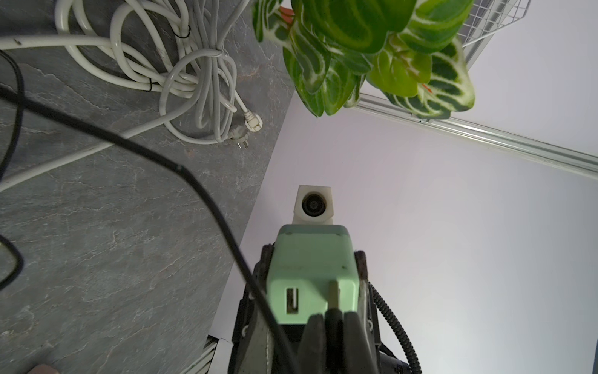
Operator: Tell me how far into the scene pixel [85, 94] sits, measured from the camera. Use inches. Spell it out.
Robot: Ten inches
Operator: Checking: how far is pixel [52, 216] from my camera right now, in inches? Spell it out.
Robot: Ten inches
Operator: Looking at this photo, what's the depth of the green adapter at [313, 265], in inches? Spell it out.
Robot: Four inches
